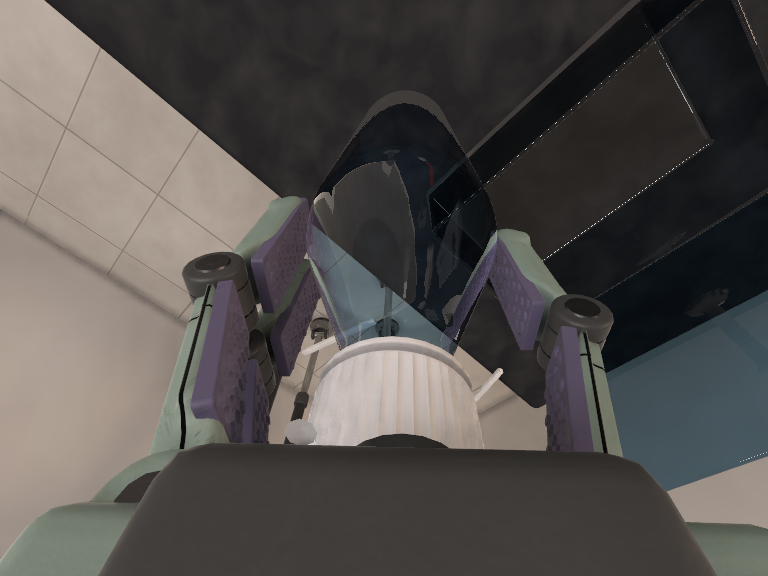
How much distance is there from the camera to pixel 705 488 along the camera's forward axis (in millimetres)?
1027

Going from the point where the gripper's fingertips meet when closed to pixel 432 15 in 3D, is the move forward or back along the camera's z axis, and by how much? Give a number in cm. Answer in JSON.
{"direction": "forward", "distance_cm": 20.8}

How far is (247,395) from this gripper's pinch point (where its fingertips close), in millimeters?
67

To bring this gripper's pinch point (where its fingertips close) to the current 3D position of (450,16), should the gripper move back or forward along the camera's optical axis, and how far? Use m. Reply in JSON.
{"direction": "forward", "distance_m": 0.208}

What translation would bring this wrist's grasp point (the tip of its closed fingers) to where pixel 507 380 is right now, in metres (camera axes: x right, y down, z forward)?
(0.198, 0.160, 0.471)

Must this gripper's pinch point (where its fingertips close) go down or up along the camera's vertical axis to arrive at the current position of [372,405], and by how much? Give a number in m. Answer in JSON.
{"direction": "down", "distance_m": 0.024}

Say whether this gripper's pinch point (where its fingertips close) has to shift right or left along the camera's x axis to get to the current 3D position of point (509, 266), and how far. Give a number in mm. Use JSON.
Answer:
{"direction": "right", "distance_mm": 35}

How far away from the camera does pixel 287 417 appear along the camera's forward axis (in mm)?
1623

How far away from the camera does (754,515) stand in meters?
0.929

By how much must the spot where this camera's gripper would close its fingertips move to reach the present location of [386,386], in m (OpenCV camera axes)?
(-0.006, 0.022, -0.074)

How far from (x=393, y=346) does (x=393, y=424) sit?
0.017m

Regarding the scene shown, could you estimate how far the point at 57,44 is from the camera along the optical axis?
100.6 centimetres

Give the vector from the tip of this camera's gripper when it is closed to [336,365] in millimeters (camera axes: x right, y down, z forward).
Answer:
(-15, 21, -65)

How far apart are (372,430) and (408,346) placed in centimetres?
1.9

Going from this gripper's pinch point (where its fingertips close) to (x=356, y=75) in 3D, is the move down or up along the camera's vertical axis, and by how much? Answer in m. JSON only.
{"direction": "up", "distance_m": 0.209}

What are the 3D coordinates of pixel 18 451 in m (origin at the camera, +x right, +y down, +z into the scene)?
(-0.956, 0.428, 0.953)

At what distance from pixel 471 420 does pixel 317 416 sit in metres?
0.025

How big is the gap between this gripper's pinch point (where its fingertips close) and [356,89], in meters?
0.317

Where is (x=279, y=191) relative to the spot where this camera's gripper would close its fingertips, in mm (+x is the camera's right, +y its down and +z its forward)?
(-132, -110, 308)

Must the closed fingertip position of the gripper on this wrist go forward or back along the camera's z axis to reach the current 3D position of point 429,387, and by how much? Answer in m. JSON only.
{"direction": "back", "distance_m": 0.073}
